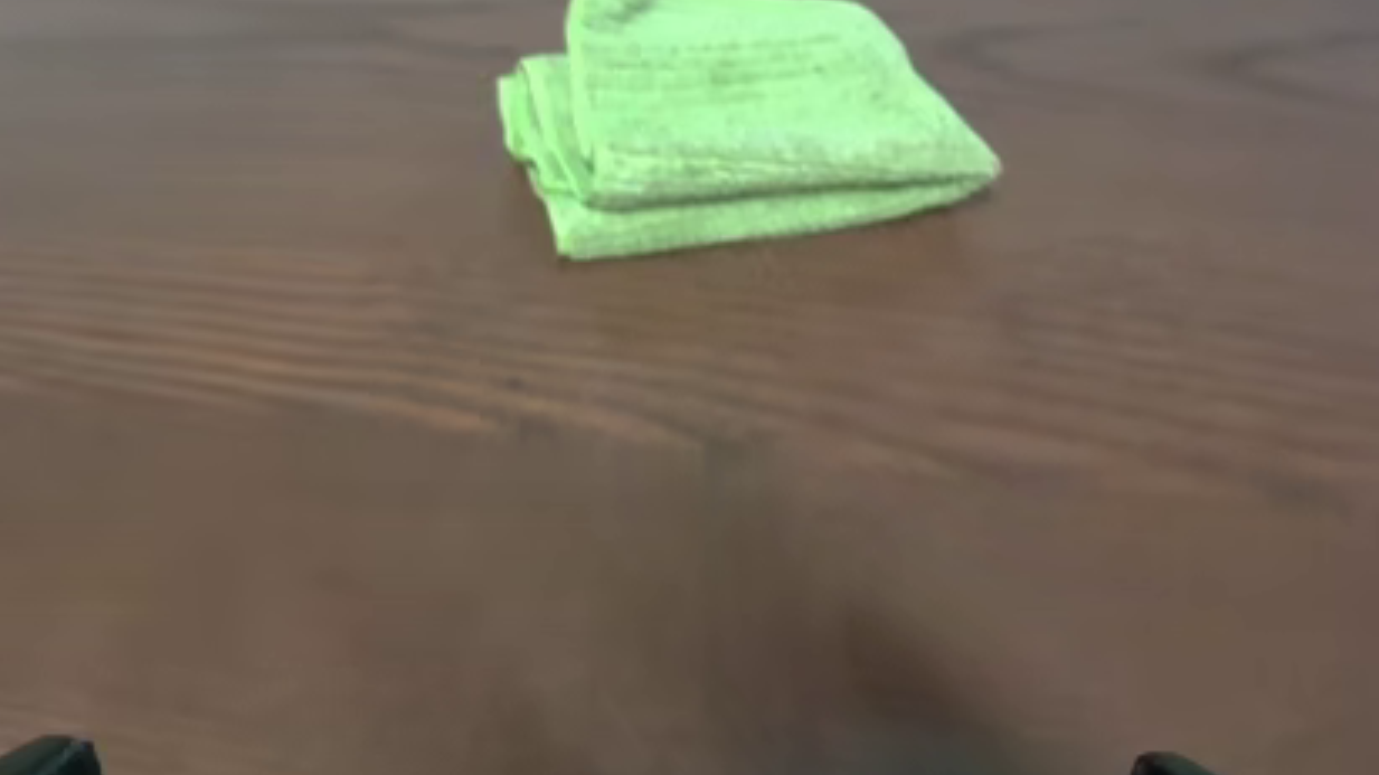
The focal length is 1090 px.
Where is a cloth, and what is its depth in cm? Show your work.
Position in the image: (736, 119)
Endpoints: (501, 116), (907, 63)
Apparent span = √((907 - 501)² + (116 - 63)²) = 409 px
True span ≈ 15.5 cm
Distance = focal length × true span / apparent span = 1090 × 15.5 / 409 = 41.3 cm
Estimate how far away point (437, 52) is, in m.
0.498
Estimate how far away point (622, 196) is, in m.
0.368
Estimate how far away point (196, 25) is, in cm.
52.5
